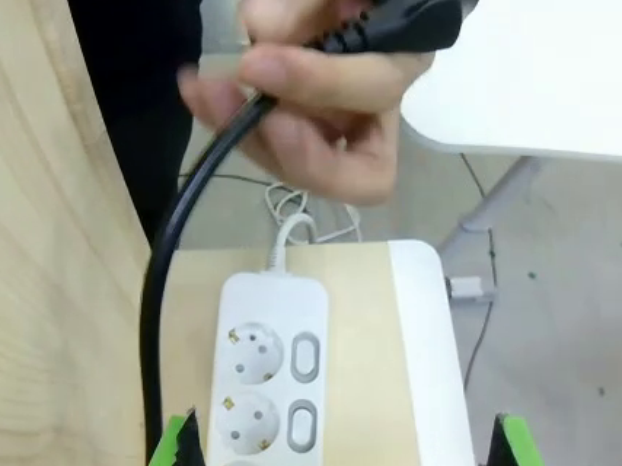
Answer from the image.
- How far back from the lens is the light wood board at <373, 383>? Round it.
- 34 centimeters.
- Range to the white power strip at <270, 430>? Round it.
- 29 centimeters.
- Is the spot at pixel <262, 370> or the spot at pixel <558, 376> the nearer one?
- The spot at pixel <262, 370>.
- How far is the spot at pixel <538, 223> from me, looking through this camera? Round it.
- 155 centimeters.
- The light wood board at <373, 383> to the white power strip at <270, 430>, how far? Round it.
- 9 centimeters.
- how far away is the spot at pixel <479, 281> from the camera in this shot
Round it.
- 142 centimeters.
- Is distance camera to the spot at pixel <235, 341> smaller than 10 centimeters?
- No.
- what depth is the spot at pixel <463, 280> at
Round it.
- 141 centimeters.
